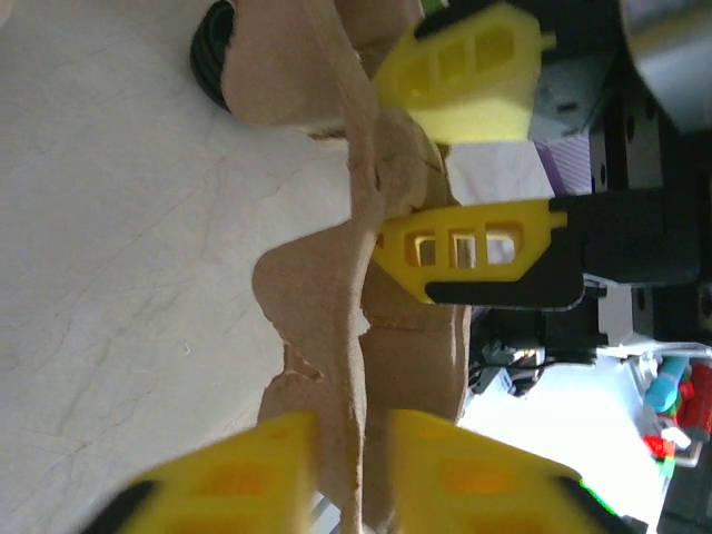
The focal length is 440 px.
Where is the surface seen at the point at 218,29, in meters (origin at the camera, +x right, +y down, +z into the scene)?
(-0.100, -0.183, 0.332)

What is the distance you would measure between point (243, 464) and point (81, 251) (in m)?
0.288

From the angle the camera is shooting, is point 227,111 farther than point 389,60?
Yes

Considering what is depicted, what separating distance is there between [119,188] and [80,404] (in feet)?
0.501

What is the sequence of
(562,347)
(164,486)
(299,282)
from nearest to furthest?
(164,486) → (299,282) → (562,347)

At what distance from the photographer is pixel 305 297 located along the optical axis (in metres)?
0.104

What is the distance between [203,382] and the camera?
0.339m

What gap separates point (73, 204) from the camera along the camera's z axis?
0.983 feet

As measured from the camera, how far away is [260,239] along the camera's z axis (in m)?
0.381

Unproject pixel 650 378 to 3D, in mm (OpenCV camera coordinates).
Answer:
(579, 213, 832)

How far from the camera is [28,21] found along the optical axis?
29.6 cm

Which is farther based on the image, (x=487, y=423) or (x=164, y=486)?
(x=487, y=423)

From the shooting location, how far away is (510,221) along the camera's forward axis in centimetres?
10.5

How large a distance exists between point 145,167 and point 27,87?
8.6cm

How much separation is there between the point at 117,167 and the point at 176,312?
11.5 centimetres

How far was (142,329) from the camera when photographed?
0.317 metres

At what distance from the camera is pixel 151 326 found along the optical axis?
1.053 feet

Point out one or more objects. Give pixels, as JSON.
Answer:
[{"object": "pulp carrier", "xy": [362, 289]}]
